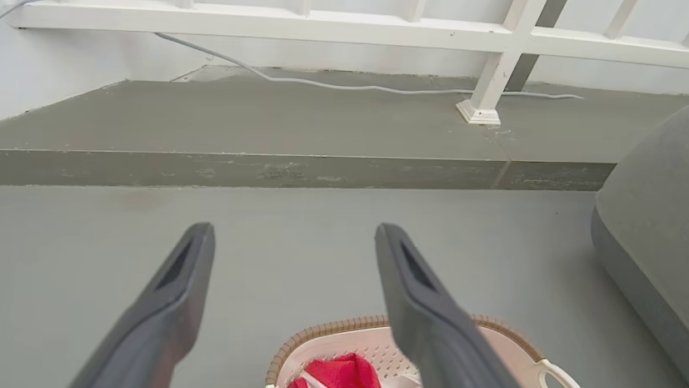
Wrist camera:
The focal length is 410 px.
the surface at (685, 218) z distance from camera = 54 cm.
proximity winner the surface at (312, 135) vs the surface at (671, 87) = The surface at (312, 135).
the surface at (50, 185) distance to camera = 62 cm.
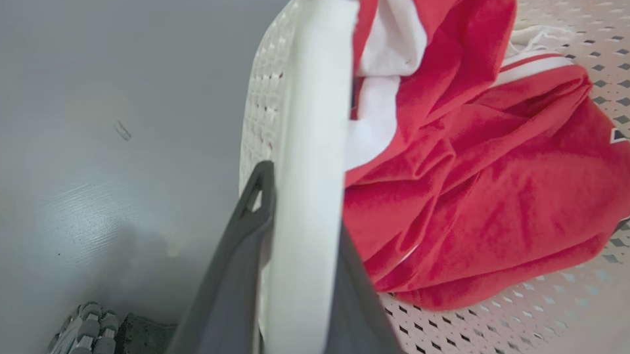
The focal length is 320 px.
the surface at (391, 53) z distance from camera = 12 cm.
the surface at (570, 161) distance to camera = 22 cm.
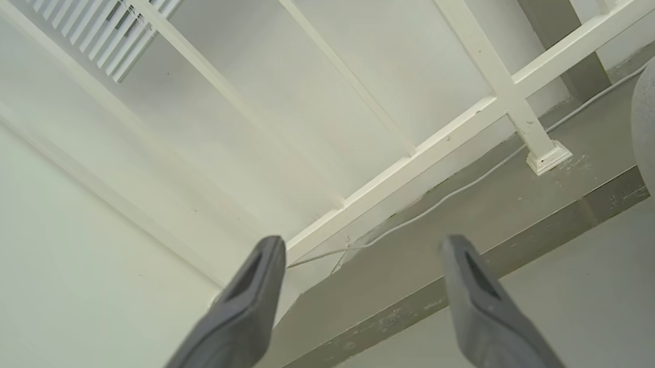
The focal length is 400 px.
the surface at (366, 285) z distance from camera = 89 cm.
the surface at (269, 87) distance to camera = 98 cm.
